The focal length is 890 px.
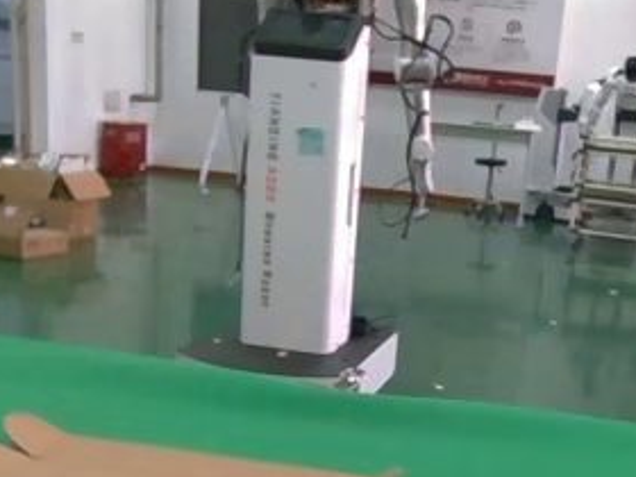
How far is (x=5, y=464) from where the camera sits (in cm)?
63.1

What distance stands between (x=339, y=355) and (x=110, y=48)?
5.106 meters

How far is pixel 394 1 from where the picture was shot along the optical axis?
2734 millimetres

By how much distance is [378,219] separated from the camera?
6.256 metres

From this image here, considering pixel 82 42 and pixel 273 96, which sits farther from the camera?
pixel 82 42

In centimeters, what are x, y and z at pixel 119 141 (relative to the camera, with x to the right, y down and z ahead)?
(-146.4, -70.1, 714.4)

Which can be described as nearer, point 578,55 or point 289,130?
point 289,130

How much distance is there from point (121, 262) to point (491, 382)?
237.1cm

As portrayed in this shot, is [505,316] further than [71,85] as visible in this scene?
No

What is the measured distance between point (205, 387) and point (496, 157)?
5851 millimetres

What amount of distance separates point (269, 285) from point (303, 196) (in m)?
0.282

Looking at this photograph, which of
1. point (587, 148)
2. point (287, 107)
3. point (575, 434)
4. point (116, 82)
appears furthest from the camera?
point (116, 82)

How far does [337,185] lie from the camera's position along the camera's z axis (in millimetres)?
2574

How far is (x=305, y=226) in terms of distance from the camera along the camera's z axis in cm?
259.2

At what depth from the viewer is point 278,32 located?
2.595 m

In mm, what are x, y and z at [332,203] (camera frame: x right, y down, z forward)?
(48, -95, 2576)

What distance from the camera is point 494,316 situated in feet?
13.661

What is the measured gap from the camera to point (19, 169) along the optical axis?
5205mm

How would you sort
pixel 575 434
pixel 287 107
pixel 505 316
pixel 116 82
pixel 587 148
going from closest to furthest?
1. pixel 575 434
2. pixel 287 107
3. pixel 505 316
4. pixel 587 148
5. pixel 116 82

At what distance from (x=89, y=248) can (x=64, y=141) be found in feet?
6.386

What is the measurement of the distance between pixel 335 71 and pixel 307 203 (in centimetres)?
36.7

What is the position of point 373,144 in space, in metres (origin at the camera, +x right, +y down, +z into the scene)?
(0.411, -0.657, 6.473)

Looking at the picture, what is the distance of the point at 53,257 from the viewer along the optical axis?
495.0 centimetres
